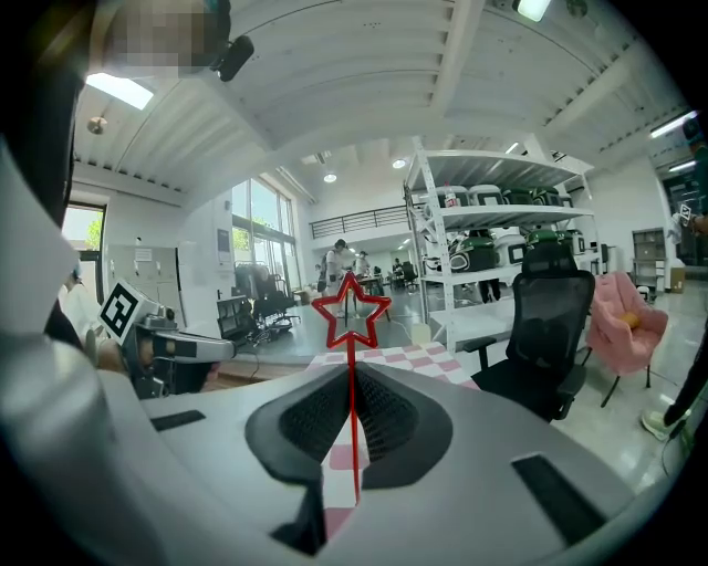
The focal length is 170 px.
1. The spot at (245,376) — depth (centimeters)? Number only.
155.0
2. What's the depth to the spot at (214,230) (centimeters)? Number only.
261.9
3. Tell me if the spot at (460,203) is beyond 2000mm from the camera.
No.
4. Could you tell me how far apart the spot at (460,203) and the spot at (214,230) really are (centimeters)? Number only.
385.8
